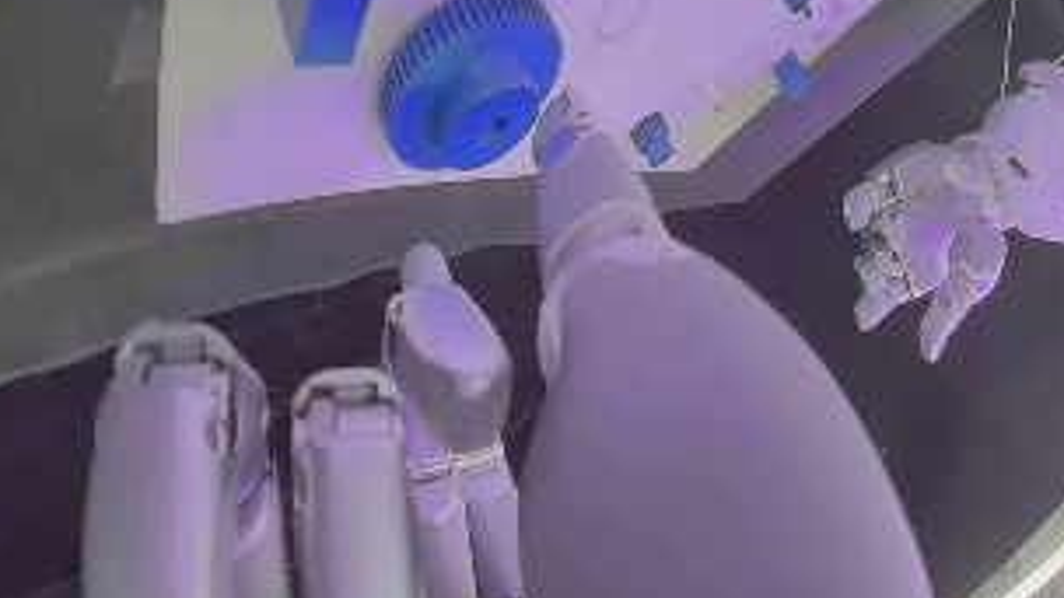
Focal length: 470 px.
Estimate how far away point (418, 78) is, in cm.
11.8
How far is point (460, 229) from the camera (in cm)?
25.4
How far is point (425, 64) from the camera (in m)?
0.115
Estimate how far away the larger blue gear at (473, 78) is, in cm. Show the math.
Physical span: about 5.8 cm
Edge pixels: (397, 155), (545, 7)
Span in the image = sqrt((545 - 397)^2 + (155 - 7)^2) = 209 px
Distance = focal length * physical span / span in the image = 470 * 5.8 / 209 = 13.0 cm
